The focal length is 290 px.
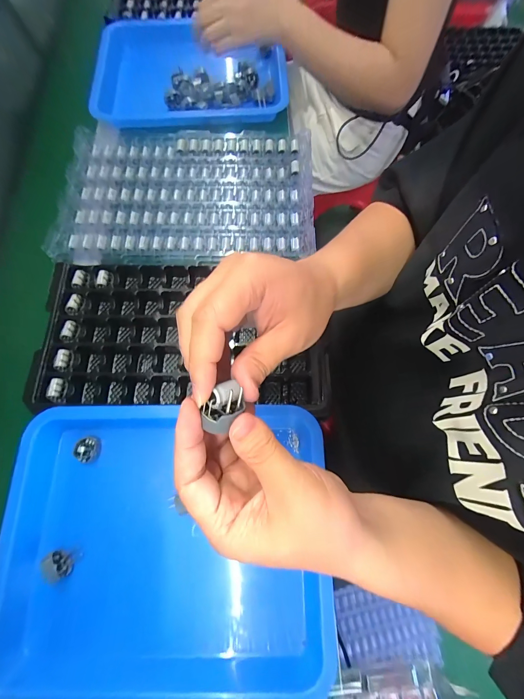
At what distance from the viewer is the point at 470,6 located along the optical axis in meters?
0.954

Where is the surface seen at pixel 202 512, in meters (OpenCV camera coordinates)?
(-0.034, 0.092, 0.166)

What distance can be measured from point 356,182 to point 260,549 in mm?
847

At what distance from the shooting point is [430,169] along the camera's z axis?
0.288 metres

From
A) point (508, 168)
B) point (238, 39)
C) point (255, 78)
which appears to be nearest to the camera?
point (508, 168)

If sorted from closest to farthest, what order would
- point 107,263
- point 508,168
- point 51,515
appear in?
point 508,168
point 51,515
point 107,263

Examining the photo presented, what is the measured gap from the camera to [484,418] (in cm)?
20.4

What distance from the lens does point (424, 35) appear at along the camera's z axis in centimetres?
44.8

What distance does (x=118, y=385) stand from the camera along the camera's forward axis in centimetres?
37.4

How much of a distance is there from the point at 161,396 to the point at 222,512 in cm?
23.1

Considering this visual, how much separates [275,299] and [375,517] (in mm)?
168

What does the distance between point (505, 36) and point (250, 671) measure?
1.648m

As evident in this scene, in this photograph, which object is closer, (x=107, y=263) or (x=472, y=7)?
(x=107, y=263)

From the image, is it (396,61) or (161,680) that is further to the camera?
(396,61)

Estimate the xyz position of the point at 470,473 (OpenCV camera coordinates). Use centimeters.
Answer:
(15.6, 9.2, 21.8)

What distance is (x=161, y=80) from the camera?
2.194 feet

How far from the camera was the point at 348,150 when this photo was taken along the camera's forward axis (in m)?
0.685

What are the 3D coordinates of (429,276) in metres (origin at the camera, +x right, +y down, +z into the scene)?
(0.166, -0.073, 0.291)

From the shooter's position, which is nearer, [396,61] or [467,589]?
[467,589]

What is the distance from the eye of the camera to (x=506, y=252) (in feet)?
0.680

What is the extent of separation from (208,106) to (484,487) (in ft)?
2.081

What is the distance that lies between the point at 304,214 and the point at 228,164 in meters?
0.148

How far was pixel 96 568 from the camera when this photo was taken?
0.316m
